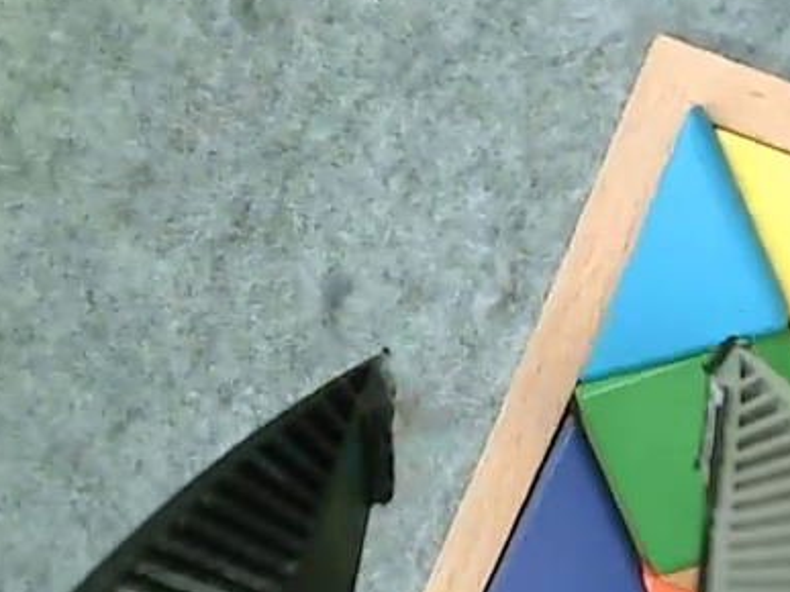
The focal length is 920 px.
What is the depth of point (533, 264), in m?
0.16
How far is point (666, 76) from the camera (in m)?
0.14
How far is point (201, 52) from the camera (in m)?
0.16
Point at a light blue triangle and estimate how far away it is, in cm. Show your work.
Location: (697, 286)
Edges: (635, 242), (785, 303)
Size in pixels = sqrt((785 - 635)**2 + (303 - 242)**2) = 162 px
True size ~ 2.4 cm
Distance from the camera = focal length * true size / size in pixels = 920 * 2.4 / 162 = 13.6 cm
